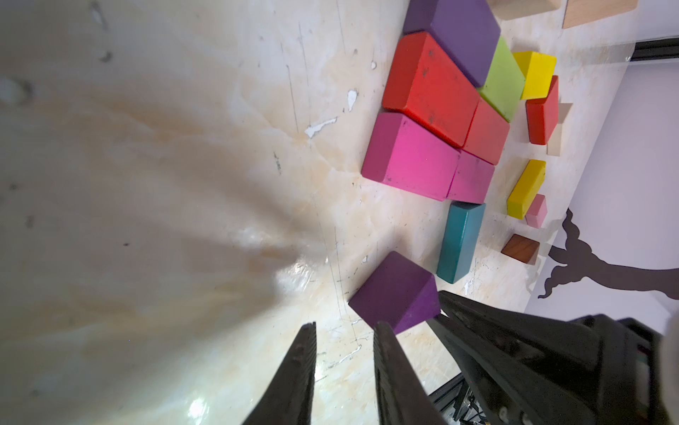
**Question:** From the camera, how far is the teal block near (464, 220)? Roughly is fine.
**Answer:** 18 cm

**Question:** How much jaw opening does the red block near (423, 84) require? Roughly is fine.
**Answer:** 3 cm

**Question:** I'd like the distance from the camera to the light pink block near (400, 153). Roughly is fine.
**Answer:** 11 cm

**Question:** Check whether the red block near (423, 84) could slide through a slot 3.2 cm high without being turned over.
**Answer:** yes

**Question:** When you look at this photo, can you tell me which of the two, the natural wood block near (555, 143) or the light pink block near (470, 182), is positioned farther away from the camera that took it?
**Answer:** the natural wood block

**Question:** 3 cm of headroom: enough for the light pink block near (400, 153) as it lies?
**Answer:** yes

